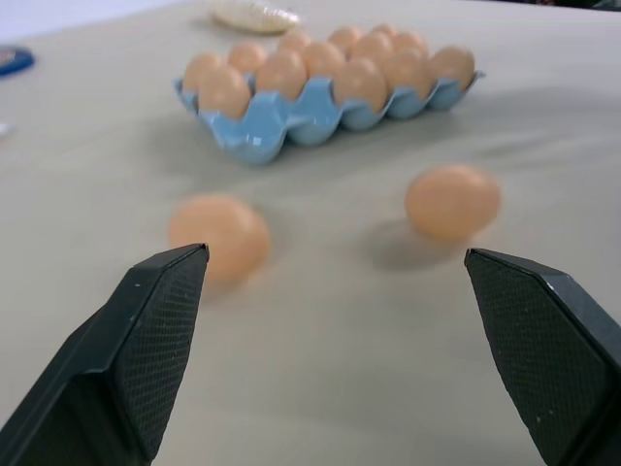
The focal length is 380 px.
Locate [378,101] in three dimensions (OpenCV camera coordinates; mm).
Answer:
(51, -98, 278)

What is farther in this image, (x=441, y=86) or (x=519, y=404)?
(x=441, y=86)

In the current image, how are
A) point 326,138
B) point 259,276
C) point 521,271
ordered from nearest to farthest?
point 521,271, point 259,276, point 326,138

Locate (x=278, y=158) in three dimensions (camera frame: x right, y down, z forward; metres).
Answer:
(-0.022, -0.055, 0.278)

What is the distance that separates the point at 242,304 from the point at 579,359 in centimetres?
13.3

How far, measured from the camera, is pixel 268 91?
28.1 cm

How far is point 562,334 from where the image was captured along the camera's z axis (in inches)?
2.58

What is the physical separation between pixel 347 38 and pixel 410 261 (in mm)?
235

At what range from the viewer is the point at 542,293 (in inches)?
2.81

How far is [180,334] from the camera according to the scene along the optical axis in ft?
0.268

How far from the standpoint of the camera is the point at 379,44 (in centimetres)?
31.9

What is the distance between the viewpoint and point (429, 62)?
1.033 ft

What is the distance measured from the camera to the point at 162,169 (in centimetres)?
27.3

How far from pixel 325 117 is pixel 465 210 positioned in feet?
0.446

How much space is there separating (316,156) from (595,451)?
0.242 m

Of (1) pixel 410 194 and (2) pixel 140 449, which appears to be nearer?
(2) pixel 140 449

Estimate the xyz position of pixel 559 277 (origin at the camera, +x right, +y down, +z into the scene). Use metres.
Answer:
(0.050, 0.009, 0.075)

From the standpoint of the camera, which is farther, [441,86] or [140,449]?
[441,86]

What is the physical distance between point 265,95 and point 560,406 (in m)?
0.253

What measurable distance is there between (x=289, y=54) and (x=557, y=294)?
0.268 meters

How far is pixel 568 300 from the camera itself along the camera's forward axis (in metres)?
0.068

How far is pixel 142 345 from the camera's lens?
6.4cm

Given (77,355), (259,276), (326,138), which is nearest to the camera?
(77,355)
